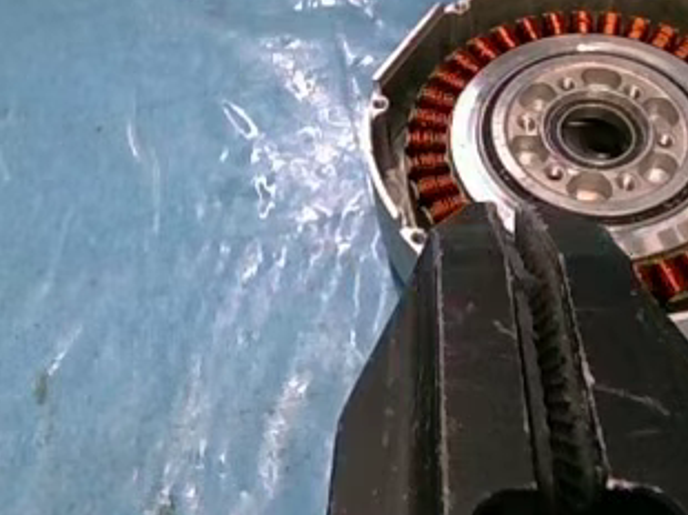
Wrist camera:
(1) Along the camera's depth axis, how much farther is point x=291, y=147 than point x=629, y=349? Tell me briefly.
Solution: Roughly 0.147 meters farther from the camera.
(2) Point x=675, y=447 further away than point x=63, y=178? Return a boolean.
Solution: false
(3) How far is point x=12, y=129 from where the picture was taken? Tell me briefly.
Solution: Estimated at 0.229 meters.
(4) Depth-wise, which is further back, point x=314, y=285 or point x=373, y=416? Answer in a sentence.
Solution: Point x=314, y=285 is more distant.
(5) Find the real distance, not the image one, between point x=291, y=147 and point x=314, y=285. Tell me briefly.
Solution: Roughly 0.040 meters.
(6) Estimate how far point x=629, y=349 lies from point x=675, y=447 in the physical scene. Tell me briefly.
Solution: Just about 0.009 meters.
